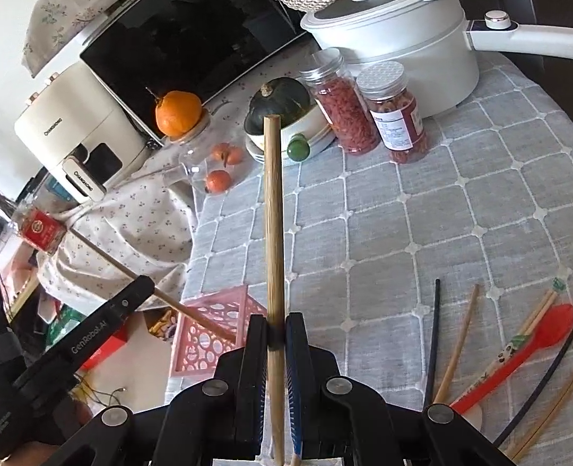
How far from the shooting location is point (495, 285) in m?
0.25

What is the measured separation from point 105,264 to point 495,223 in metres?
0.75

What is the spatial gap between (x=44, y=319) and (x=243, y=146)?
0.84 metres

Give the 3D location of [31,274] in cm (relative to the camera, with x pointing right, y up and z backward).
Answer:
(-72.7, -11.5, -72.0)

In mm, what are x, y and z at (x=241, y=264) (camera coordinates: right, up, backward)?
(-61, -42, -435)

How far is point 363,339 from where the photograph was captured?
290mm

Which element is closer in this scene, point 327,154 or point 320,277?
point 320,277

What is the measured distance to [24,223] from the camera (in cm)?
60.8

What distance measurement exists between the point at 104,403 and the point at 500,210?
46.06 inches

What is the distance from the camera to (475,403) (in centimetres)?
18.6

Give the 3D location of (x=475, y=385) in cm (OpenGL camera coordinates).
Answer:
(14.4, -11.4, -19.8)

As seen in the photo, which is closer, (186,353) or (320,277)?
(186,353)

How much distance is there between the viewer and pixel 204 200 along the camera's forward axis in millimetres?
594

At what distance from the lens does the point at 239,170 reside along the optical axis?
57.8 cm

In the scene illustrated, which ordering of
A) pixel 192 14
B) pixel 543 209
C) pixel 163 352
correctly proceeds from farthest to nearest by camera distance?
pixel 163 352, pixel 192 14, pixel 543 209

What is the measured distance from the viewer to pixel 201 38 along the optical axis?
1.623ft

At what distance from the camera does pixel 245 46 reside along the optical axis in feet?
1.75

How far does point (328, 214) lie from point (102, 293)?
60.4 cm

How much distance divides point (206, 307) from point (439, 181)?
0.29 metres

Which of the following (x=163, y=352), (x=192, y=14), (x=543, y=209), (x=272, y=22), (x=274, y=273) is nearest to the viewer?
(x=274, y=273)

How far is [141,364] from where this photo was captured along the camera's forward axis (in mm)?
888

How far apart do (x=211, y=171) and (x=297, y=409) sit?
532 mm

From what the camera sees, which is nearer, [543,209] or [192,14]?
[543,209]
